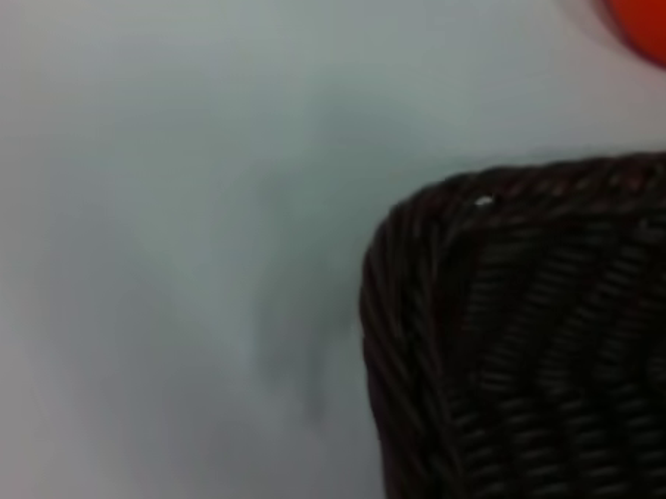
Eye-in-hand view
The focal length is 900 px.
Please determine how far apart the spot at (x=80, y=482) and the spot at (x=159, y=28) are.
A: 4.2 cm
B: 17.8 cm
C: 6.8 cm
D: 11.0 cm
B: 17.8 cm
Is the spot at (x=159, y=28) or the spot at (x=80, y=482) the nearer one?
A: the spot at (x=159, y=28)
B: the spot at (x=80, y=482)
B: the spot at (x=80, y=482)
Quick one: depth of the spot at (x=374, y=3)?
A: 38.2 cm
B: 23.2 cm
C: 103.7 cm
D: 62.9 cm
A: 38.2 cm
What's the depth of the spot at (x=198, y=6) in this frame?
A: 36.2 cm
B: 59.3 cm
A: 36.2 cm
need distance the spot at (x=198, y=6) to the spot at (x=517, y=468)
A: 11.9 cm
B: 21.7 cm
B: 21.7 cm
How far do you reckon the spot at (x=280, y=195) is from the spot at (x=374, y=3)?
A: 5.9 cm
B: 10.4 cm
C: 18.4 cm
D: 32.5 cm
B: 10.4 cm
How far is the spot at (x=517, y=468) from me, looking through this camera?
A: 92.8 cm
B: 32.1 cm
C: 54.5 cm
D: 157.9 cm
B: 32.1 cm
